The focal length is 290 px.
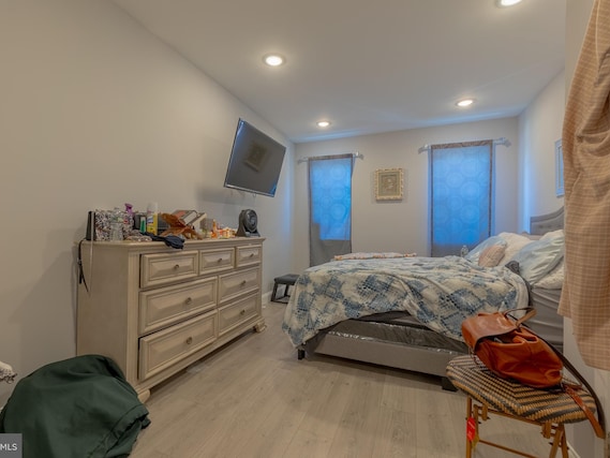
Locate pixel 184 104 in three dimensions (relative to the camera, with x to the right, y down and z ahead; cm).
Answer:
(-108, -111, 249)

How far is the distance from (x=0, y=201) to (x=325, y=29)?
7.45 ft

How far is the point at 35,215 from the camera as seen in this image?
4.80 feet

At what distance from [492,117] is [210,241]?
3961 mm

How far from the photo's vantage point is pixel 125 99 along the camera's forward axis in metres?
1.95

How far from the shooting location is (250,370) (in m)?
2.09

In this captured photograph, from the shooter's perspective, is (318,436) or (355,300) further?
(355,300)

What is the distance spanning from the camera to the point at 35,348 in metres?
1.46

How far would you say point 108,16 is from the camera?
6.00ft

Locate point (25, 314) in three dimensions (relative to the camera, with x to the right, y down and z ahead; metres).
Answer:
(-1.47, 0.45, 1.42)

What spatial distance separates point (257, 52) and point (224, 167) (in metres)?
1.18

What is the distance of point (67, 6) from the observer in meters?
1.60

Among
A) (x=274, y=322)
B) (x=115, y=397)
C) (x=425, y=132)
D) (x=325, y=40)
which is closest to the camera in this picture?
(x=115, y=397)

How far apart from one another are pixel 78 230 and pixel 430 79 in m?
3.24

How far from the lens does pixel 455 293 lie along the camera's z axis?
193 centimetres

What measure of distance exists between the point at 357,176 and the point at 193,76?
2.80m

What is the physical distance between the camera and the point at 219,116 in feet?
9.72

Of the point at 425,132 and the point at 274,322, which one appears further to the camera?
the point at 425,132

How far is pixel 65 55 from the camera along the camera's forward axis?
5.23 ft

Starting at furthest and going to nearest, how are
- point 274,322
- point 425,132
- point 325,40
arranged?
point 425,132 > point 274,322 > point 325,40

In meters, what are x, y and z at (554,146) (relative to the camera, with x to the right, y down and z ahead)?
(2.37, -0.79, 2.86)

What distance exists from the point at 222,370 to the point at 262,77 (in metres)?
2.65
